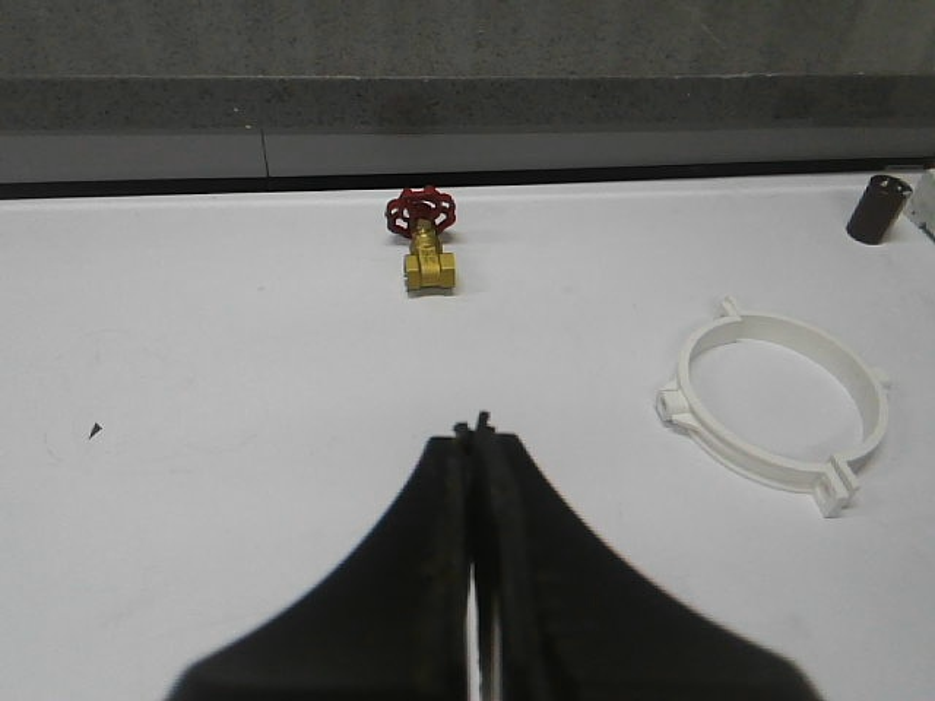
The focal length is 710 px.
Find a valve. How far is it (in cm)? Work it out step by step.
Location: (420, 215)
Opposite edges: (420, 190), (420, 288)
Size in the image = 288 - 190 = 98 px
Real size ≈ 7.3 cm
Distance from the camera = focal length · real size / size in the image = 710 · 7.3 / 98 = 52.9 cm
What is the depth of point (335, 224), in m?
0.552
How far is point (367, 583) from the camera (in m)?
0.075
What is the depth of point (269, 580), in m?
0.343
